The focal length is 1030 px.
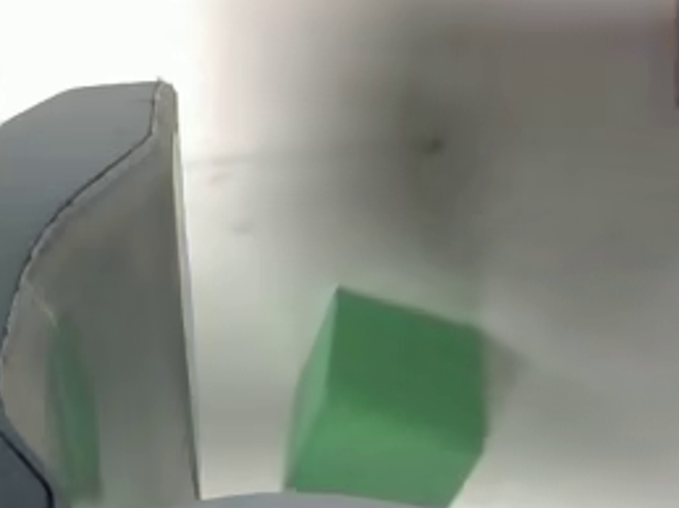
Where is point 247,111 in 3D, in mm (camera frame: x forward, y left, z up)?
(244, 22, 34)

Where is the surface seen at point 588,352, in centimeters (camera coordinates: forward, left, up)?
(28.3, -6.3, -2.5)

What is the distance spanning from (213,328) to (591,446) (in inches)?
4.34

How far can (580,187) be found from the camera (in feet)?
0.820

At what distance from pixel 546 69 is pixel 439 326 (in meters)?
0.077

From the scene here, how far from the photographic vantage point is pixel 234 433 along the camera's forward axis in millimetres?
316

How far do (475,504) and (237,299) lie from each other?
10.3 cm

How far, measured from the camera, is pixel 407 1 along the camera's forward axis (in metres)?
0.223

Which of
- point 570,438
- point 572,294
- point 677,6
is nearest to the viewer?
point 677,6

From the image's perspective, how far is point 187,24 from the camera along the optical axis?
230 millimetres

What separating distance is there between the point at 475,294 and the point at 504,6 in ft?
0.266

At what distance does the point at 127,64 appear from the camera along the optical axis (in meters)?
0.237

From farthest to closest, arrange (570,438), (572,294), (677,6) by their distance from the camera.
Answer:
(570,438), (572,294), (677,6)

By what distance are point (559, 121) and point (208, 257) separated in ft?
0.313

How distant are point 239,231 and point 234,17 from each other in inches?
2.42

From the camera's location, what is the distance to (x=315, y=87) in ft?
0.782

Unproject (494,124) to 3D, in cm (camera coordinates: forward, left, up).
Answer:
(24.1, -3.4, 3.0)

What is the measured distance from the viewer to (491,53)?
230 millimetres

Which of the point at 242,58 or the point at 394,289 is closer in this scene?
the point at 242,58

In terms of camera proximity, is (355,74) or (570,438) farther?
(570,438)

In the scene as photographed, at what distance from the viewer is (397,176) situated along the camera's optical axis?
0.828ft

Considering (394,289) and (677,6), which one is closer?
(677,6)

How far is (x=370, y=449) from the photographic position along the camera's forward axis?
0.252 m
